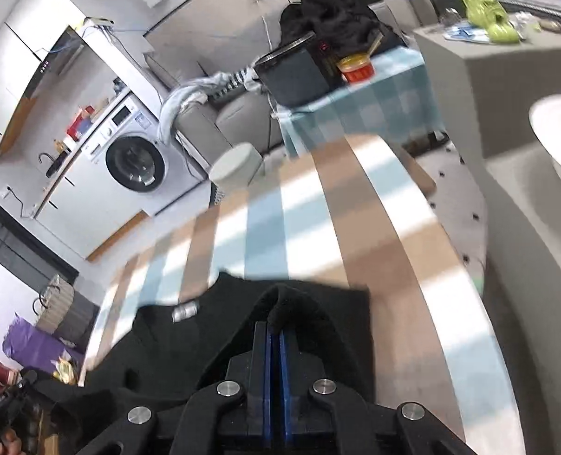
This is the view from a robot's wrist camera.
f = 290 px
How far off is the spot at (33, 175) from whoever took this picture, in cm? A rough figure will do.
241

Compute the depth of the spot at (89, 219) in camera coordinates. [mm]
2522

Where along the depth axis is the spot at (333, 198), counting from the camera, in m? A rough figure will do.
0.41

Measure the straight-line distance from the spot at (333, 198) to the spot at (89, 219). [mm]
2972

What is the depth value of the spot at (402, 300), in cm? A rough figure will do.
25

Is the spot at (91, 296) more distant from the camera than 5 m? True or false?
False

